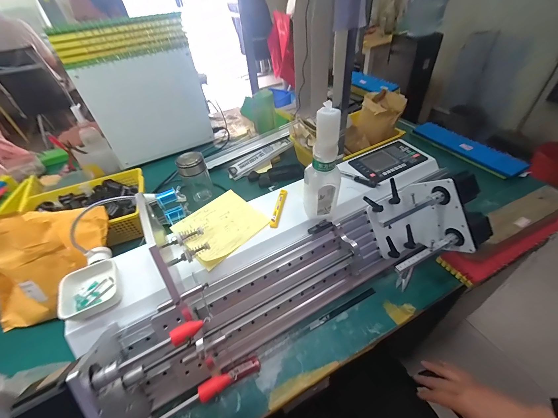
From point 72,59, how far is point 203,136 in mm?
412

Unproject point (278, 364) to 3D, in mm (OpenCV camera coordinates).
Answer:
(-1, 275, 451)

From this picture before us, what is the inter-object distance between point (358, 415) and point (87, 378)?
24.49 inches

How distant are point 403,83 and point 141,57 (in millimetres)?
1922

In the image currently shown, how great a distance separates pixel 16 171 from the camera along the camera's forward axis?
34.34 inches

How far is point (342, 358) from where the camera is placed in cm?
45.5

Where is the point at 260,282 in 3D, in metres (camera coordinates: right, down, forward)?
(-0.031, 0.128, 0.443)

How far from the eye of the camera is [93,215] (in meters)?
0.583

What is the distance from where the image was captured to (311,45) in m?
0.799

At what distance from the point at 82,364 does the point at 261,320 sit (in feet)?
0.814

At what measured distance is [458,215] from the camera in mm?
451

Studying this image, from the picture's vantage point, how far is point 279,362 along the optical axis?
0.452m

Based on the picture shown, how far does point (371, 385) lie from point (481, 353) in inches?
37.08

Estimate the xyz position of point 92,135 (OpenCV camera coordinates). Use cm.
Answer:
(-68.1, -27.0, 93.1)

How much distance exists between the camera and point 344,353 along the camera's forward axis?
0.458m

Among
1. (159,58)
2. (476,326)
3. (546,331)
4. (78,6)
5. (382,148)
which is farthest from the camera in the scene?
(476,326)

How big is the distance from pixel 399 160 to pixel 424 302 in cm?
32.2

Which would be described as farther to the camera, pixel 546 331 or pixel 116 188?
pixel 546 331

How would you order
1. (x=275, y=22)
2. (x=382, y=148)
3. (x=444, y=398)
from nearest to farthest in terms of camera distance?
(x=444, y=398), (x=382, y=148), (x=275, y=22)

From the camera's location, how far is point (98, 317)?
15.67 inches

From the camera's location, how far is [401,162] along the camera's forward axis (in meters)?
0.602

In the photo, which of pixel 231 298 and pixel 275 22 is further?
pixel 275 22

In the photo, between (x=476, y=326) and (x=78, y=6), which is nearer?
(x=78, y=6)
